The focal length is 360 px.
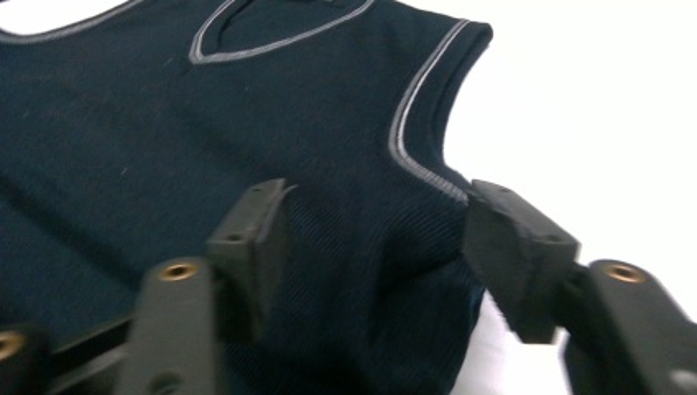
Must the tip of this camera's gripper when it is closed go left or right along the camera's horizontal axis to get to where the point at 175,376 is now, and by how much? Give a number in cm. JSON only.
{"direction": "left", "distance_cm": 3.2}

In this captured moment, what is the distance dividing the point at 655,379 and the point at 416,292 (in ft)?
0.325

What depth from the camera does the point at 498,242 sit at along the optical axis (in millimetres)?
86

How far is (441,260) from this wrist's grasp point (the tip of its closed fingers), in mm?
51

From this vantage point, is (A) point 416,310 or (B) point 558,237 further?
(A) point 416,310

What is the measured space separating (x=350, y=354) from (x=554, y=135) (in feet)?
0.544

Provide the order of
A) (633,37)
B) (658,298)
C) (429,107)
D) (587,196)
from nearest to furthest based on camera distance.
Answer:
(658,298), (587,196), (429,107), (633,37)

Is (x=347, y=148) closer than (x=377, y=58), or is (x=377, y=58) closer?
(x=347, y=148)

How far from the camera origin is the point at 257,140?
21.2 cm

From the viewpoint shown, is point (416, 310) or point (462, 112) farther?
point (462, 112)

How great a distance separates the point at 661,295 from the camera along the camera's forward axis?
0.061m

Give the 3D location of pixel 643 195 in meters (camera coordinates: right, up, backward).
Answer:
(0.140, 0.001, -0.168)

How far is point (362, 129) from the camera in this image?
0.695 ft

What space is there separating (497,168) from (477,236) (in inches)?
3.95

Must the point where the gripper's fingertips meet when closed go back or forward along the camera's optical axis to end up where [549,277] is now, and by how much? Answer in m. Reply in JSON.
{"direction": "back", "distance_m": 0.039}

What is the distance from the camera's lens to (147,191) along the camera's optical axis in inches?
7.76

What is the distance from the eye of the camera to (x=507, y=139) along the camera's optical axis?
20.0 cm

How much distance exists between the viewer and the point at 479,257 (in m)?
0.096

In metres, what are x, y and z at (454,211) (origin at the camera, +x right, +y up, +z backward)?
(0.045, -0.006, -0.152)

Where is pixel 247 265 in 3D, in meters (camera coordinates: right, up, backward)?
(-0.021, -0.014, -0.074)

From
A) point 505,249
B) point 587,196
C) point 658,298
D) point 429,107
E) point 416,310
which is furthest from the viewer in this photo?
point 429,107

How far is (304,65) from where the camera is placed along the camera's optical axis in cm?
26.3

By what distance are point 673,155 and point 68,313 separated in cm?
30.5

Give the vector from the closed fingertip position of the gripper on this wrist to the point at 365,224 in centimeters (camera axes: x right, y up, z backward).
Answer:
(-0.1, -0.6, -5.1)

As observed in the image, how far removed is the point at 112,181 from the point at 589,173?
0.258 meters

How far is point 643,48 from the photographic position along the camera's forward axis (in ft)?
0.844

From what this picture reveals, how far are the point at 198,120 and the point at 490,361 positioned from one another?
0.684 feet
